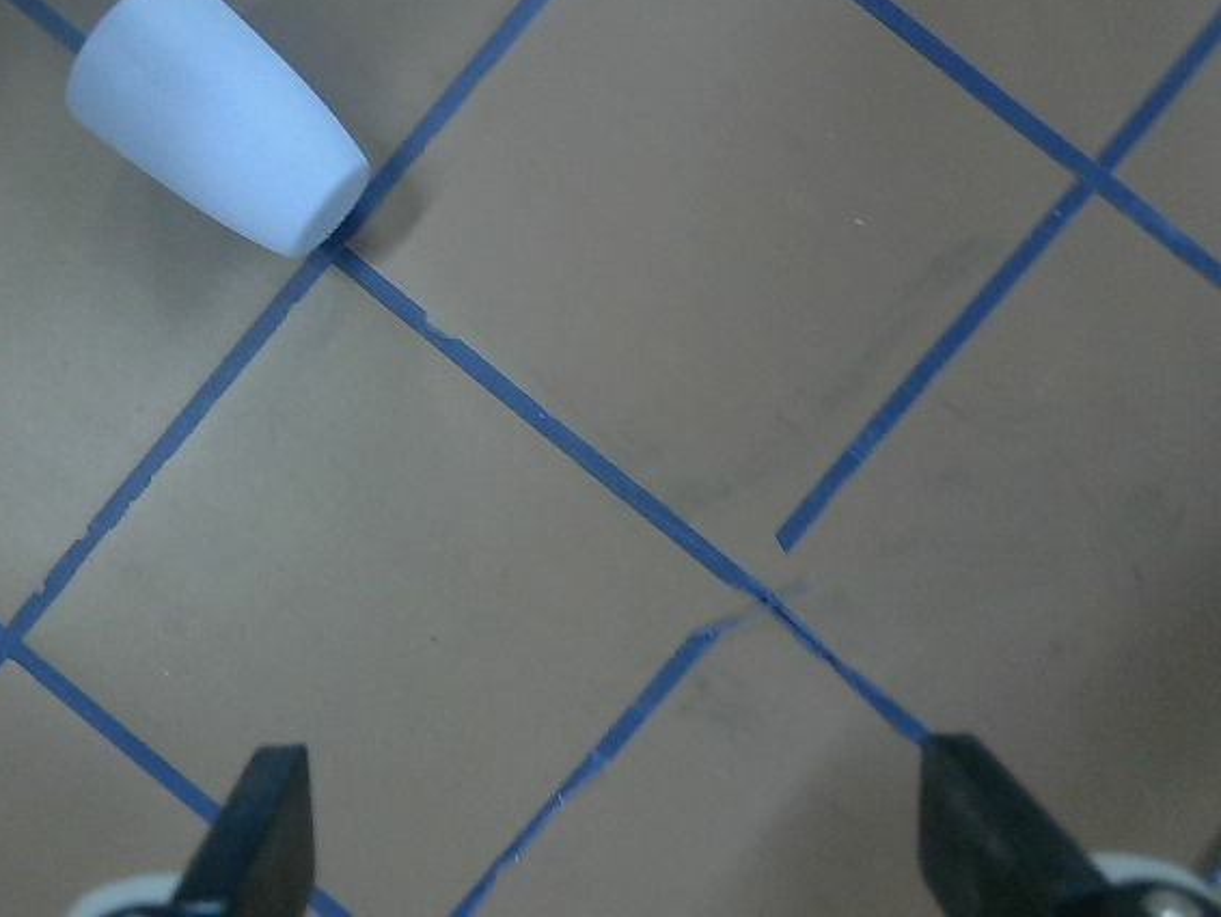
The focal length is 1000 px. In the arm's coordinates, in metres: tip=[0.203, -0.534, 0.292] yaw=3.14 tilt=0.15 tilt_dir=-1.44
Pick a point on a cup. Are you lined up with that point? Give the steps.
Cup: at (177, 85)
Where the gripper would land: (582, 556)
Gap right in the image: about -0.153 m
Gap up in the image: about 0.193 m
Image right, in the arm's axes = (cos(yaw), sin(yaw)) = (cos(3.14), sin(3.14)) = (-1.000, 0.002)
Image up, in the arm's axes = (-sin(yaw), cos(yaw)) = (-0.002, -1.000)
Move = gap right * image right + gap up * image up = -0.153 * (-1.000, 0.002) + 0.193 * (-0.002, -1.000) = (0.153, -0.193) m
Target = tip + move = (0.203, -0.534) + (0.153, -0.193) = (0.356, -0.727) m
Length of the move = sqrt(0.153^2 + (-0.193)^2) = 0.246 m
Lined up (within 0.02 m)? 0.246 >= 0.02, so no
